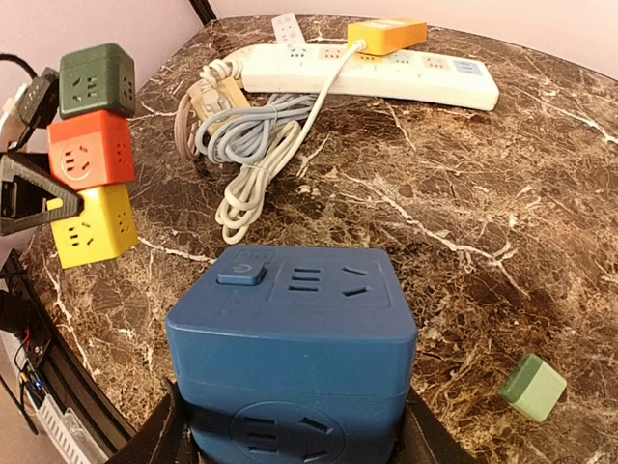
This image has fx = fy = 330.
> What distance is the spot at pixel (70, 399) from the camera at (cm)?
32.4 cm
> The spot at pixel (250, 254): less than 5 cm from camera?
nope
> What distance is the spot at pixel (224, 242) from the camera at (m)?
0.363 m
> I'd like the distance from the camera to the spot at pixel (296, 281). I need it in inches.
3.6 in
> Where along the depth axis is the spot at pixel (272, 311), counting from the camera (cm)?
7.6 cm
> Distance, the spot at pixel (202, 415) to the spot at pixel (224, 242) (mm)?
296 mm
